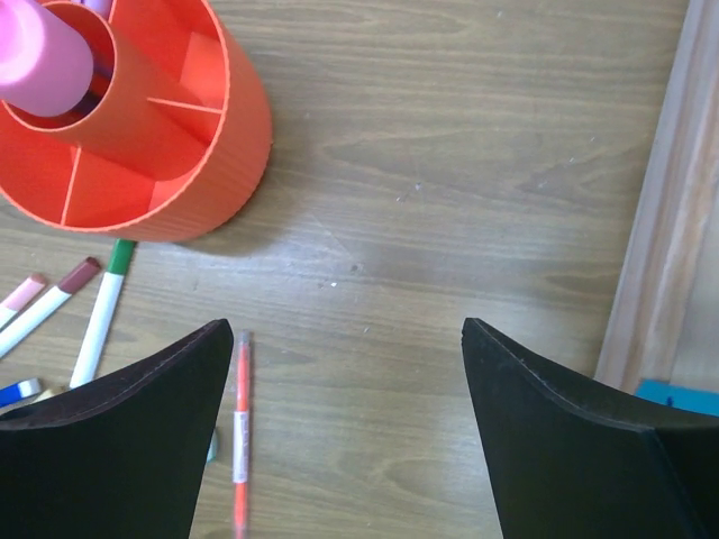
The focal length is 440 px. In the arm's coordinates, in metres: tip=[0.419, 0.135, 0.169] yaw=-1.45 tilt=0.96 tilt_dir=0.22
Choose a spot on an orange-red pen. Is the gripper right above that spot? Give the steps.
Orange-red pen: at (240, 455)
Spot straight below the gripper: (384, 318)
Error right in the image: about -0.100 m
Error up in the image: about -0.094 m
Image right, in the arm's axes = (cos(yaw), sin(yaw)) = (cos(-1.45), sin(-1.45)) = (0.121, -0.993)
Image up, in the arm's axes = (-sin(yaw), cos(yaw)) = (0.993, 0.121)
Move = error right * image right + error up * image up = -0.100 * (0.121, -0.993) + (-0.094) * (0.993, 0.121) = (-0.105, 0.088) m
New position = tip + move = (0.419, 0.135) + (-0.105, 0.088) = (0.314, 0.223) m
Distance to move = sqrt((-0.105)^2 + 0.088^2) = 0.137 m
Lined up (within 0.02 m)? 0.137 >= 0.02, so no
